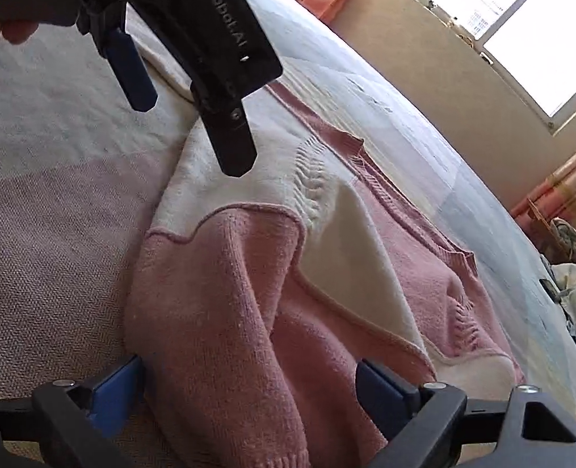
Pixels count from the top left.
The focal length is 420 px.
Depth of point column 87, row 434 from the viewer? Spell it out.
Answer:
Seven centimetres.
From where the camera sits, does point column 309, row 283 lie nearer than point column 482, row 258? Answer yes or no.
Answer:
Yes.
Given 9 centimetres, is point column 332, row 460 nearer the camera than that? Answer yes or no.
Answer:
No.
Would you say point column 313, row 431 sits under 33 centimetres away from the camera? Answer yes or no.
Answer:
Yes.
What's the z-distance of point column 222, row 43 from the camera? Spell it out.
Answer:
Thirteen centimetres.
